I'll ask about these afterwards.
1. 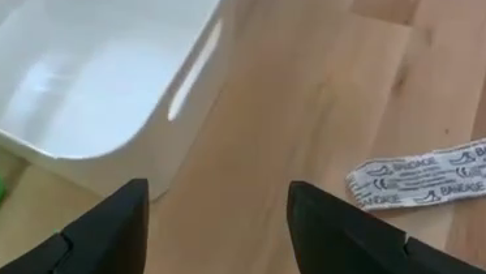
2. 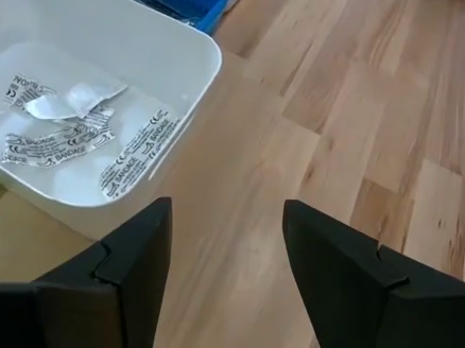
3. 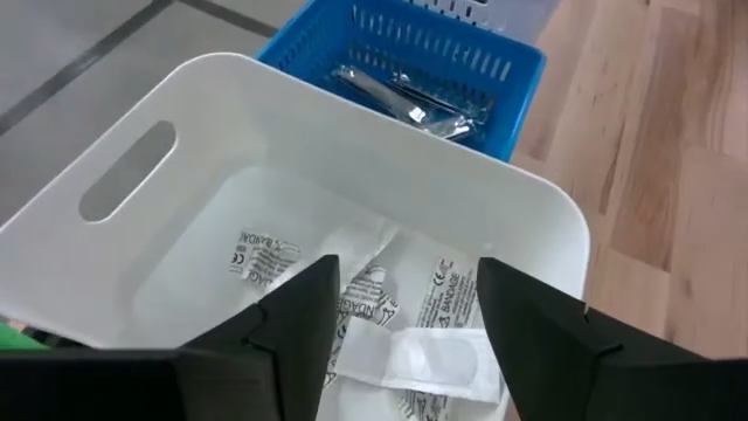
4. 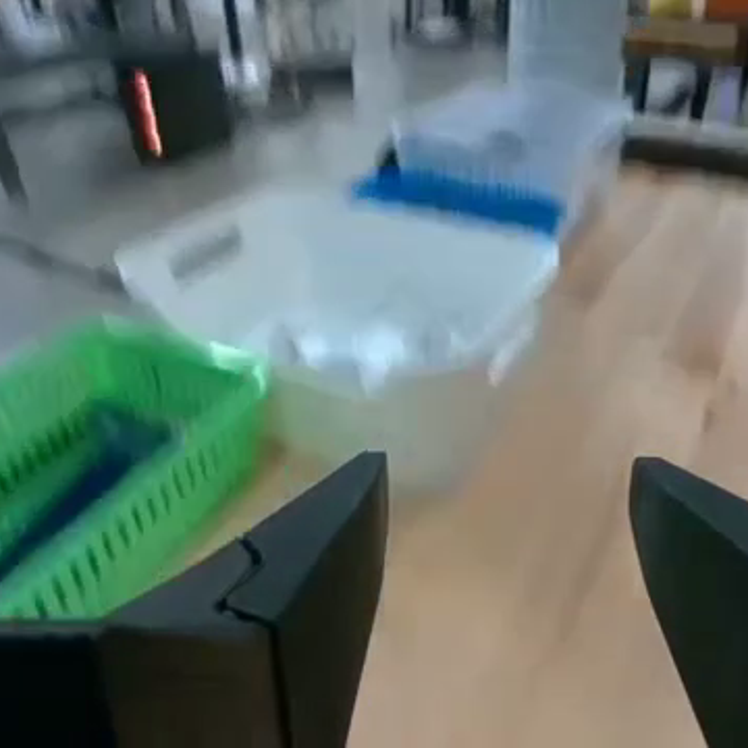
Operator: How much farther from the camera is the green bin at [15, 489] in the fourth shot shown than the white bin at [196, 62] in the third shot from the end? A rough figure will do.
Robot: 68 millimeters.
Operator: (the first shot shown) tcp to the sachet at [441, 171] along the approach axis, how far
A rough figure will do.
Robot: 96 millimeters.
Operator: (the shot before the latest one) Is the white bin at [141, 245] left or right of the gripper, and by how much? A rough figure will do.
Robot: Left by 130 millimeters.
